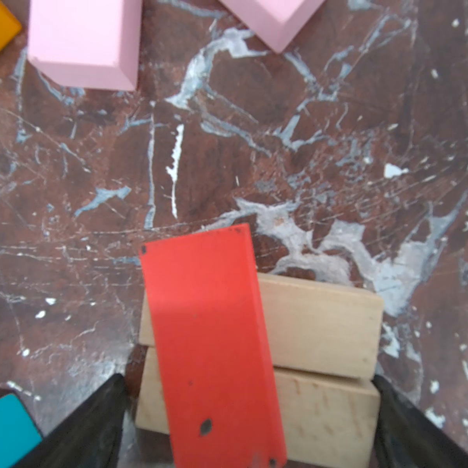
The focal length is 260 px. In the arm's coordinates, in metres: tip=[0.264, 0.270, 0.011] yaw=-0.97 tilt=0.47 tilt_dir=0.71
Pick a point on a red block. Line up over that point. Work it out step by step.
Red block: pixel (214, 340)
Spot straight below the gripper: (240, 386)
Gap right in the picture ≈ -0.005 m
Gap up in the picture ≈ 0.025 m
Picture right, in the arm's axes = (cos(yaw), sin(yaw)) = (cos(-0.97), sin(-0.97)) = (0.565, -0.825)
Picture up, in the arm's axes = (-sin(yaw), cos(yaw)) = (0.825, 0.565)
Move = gap right × picture right + gap up × picture up = -0.005 × (0.565, -0.825) + 0.025 × (0.825, 0.565) = (0.018, 0.018) m
Target = tip + move = (0.264, 0.270) + (0.018, 0.018) = (0.282, 0.288) m
Length of the move = √(0.018² + 0.018²) = 0.025 m
Lined up to begin with (within 0.02 m)? 0.025 ≥ 0.02, so no
